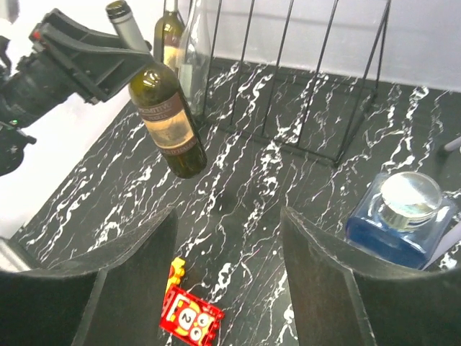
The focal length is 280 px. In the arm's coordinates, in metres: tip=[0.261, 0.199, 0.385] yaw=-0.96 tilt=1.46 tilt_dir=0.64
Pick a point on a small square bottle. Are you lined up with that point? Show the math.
Small square bottle: pixel (402, 216)
Spot straight below the gripper: (298, 312)
Offset right in the image ≈ 0.099 m
Offset up in the image ≈ 0.012 m
Image right, in the arm's axes = (cos(yaw), sin(yaw)) = (cos(-0.96), sin(-0.96)) = (0.574, -0.819)
Image up, in the arm's axes = (-sin(yaw), cos(yaw)) = (0.819, 0.574)
Move = offset right × image right + offset up × image up = 0.099 × (0.574, -0.819) + 0.012 × (0.819, 0.574) = (0.067, -0.074) m
New position = tip + move = (0.261, 0.199) + (0.067, -0.074) = (0.328, 0.125) m
Length of the move = √(0.067² + (-0.074)²) = 0.100 m
Lined up (within 0.02 m)? 0.100 ≥ 0.02, so no
